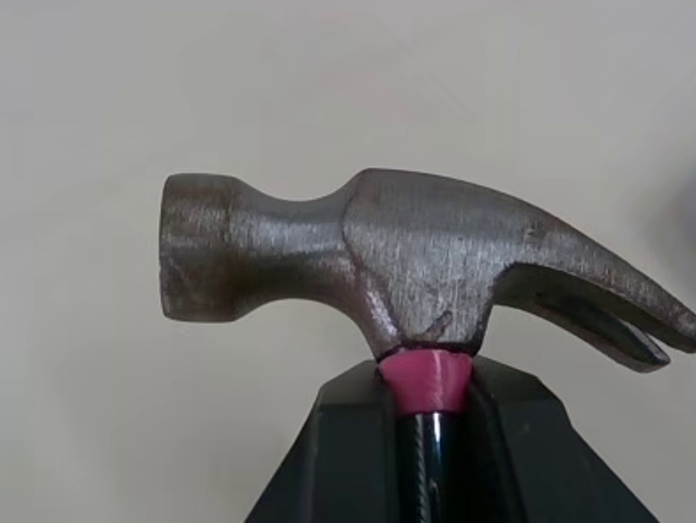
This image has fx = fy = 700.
Compute the norm of the vector from the hammer located at <408, 260> to the surface at <615, 506>. Use centimeters. Digits only. Answer: 4.0
Compute the norm of the vector from the surface at <343, 462> to the surface at <417, 253>. Use centimeters. Digits only. Answer: 3.3
Compute the norm of the vector from the surface at <522, 299> to the surface at <592, 502>. Use centimeters. Digits only. Answer: 4.0
Compute the norm of the vector from the surface at <318, 416> to the surface at <239, 202>. Use centimeters. Digits only. Answer: 3.1
Which one is deeper in the image, the surface at <239, 202> or the surface at <615, 506>? Answer: surface at <239, 202>
which is nearer, the hammer located at <408, 260> or the surface at <343, 462> Answer: surface at <343, 462>
